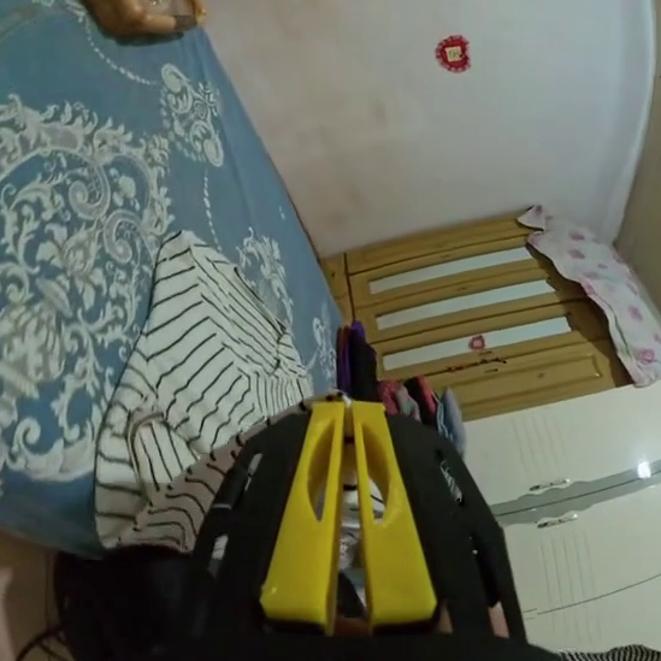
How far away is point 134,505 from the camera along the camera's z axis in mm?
319

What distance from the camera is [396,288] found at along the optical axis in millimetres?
3345

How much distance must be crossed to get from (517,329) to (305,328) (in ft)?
7.216

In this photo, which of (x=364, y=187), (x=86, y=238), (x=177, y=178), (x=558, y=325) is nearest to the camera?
(x=86, y=238)

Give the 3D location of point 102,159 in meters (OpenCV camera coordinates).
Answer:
(-0.342, -0.282, 0.435)

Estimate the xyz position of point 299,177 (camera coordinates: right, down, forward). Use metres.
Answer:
(-0.295, -1.441, 3.100)

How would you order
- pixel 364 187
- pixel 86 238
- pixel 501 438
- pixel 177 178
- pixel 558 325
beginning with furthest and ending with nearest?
1. pixel 364 187
2. pixel 558 325
3. pixel 501 438
4. pixel 177 178
5. pixel 86 238

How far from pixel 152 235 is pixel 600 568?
8.597ft

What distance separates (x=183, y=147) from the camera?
680 mm

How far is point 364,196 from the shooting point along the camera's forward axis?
3.316 meters

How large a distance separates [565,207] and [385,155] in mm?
2143

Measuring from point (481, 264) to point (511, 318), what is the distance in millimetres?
701

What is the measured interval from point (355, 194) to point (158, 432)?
10.777 feet

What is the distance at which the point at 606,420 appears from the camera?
1861 mm

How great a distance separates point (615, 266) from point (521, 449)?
6.906 feet

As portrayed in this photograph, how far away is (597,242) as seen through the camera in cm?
282.5

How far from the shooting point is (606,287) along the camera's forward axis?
237.7 cm

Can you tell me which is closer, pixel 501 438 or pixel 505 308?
pixel 501 438

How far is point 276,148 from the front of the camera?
9.275 ft

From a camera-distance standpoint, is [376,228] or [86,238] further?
[376,228]

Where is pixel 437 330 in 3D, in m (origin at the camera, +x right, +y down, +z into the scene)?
(0.931, -0.025, 2.915)

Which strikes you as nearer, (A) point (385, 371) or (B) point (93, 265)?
(B) point (93, 265)

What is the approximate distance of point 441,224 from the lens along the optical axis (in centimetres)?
360.8
